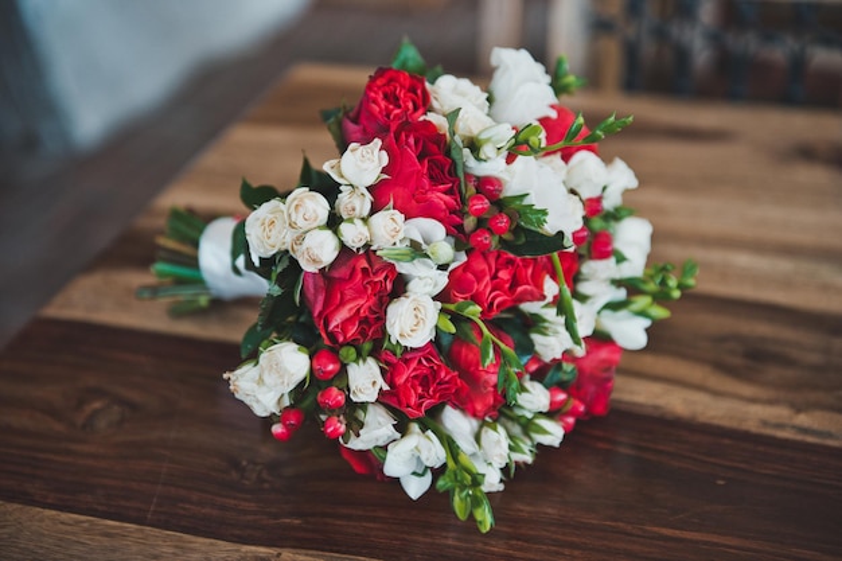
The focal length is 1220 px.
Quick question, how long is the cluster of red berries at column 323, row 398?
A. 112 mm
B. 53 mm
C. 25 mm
B
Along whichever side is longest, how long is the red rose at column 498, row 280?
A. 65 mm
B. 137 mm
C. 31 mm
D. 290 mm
A
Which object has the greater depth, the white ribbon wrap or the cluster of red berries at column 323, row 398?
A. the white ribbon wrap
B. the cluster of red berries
A
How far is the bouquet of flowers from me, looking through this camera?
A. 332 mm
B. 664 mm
B
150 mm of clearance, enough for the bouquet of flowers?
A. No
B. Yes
A
